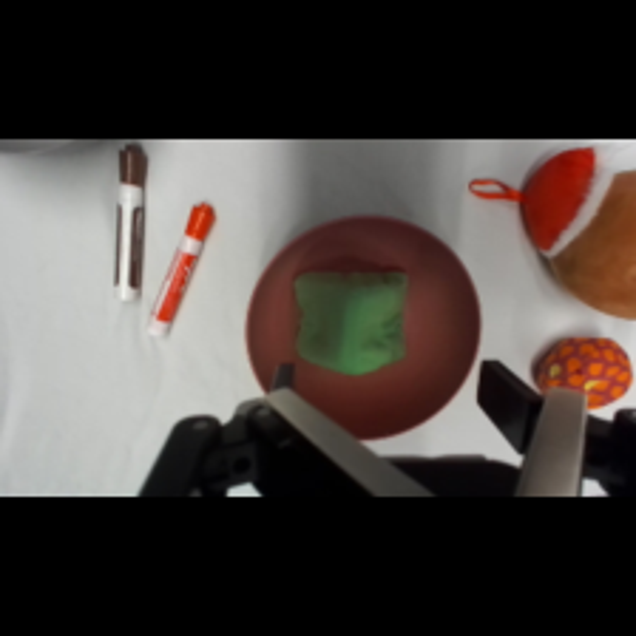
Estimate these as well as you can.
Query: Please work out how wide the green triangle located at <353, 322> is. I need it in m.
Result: ~0.086 meters
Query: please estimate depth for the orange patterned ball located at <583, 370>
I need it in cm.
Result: ~28.5 centimeters
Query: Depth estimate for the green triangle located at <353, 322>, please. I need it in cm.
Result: ~26.9 centimeters
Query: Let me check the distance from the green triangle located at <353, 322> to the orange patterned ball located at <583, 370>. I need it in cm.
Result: ~19.8 centimeters
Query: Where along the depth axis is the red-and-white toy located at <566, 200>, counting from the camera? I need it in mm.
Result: ~250 millimeters
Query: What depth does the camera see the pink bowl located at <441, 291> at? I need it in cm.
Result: ~27.6 centimeters
